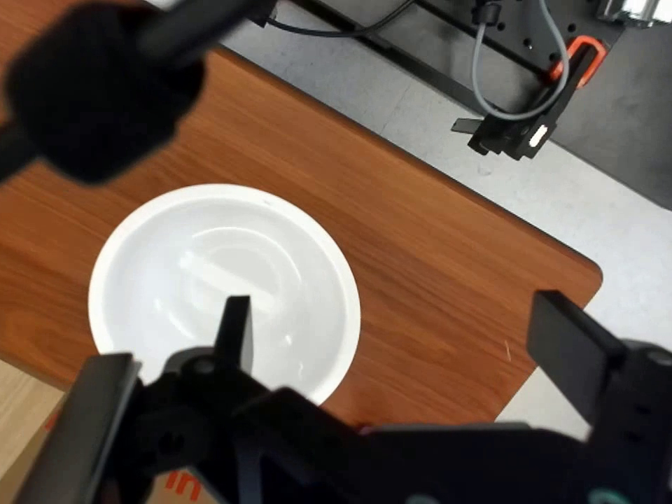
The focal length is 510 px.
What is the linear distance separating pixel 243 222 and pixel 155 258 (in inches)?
3.21

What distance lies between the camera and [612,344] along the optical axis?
131 millimetres

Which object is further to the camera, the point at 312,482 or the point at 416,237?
the point at 416,237

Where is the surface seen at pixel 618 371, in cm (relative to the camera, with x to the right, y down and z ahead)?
(6.5, 2.7, 12.2)

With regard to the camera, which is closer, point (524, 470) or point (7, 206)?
point (524, 470)

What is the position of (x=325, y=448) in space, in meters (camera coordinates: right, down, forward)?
(-0.002, 0.031, 0.082)

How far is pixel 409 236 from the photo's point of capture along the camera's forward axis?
0.454m

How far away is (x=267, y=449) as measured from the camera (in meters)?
0.087

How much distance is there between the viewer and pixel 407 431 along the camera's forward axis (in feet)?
0.321

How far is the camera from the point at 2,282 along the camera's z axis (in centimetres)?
46.4

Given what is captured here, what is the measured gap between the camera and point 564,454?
0.090 m

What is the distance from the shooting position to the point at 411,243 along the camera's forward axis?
455 millimetres

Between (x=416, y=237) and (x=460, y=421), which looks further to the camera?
(x=460, y=421)

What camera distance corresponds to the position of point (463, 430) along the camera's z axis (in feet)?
0.317

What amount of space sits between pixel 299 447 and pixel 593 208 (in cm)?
134.8

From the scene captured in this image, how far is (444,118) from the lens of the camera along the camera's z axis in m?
1.205

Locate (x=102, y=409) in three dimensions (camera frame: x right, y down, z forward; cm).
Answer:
(-4.5, 3.0, 9.5)

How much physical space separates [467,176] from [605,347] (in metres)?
1.154

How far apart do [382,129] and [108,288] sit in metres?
0.917

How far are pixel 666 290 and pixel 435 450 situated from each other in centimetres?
148.4

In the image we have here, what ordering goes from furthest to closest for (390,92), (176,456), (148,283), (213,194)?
(390,92) → (148,283) → (213,194) → (176,456)

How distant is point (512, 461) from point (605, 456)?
15 mm

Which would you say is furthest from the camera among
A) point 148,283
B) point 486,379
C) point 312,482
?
point 486,379
